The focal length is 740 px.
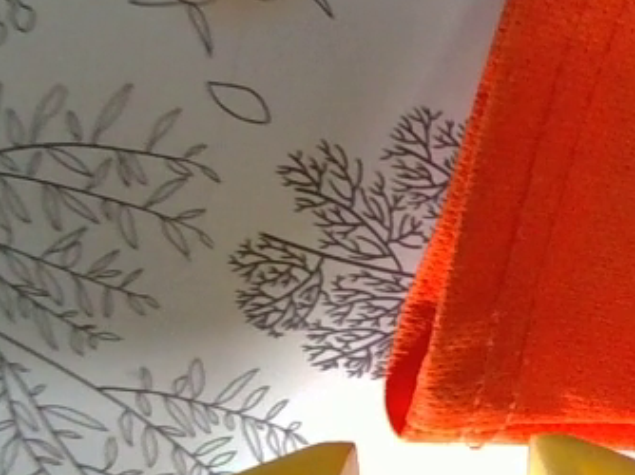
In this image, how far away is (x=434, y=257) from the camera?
113 millimetres

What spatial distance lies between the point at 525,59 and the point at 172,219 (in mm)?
56

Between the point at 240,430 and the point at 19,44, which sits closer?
the point at 19,44

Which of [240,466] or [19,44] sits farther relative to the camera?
[240,466]

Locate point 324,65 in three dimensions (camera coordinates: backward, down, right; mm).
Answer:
(-104, -24, 1)

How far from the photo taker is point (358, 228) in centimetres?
11.3

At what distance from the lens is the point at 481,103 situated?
0.10 metres

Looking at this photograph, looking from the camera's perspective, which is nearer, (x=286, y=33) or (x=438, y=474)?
(x=286, y=33)

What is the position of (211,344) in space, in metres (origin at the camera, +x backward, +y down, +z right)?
(-0.119, 0.016, -0.016)

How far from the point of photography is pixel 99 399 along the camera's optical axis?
12.1 cm

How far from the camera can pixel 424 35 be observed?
0.337 ft

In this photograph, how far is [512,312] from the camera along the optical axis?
11.5 centimetres

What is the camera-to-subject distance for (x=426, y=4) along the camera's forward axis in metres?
0.10

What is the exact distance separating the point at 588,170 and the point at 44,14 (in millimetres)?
79

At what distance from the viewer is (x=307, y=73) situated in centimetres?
10.4

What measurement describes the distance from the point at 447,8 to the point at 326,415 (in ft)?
0.22

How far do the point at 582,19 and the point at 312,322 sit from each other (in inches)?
2.40

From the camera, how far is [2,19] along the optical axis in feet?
0.33

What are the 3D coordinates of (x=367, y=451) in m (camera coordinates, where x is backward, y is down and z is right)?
(-0.127, 0.036, 0.009)

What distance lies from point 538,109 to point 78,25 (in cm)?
6.4
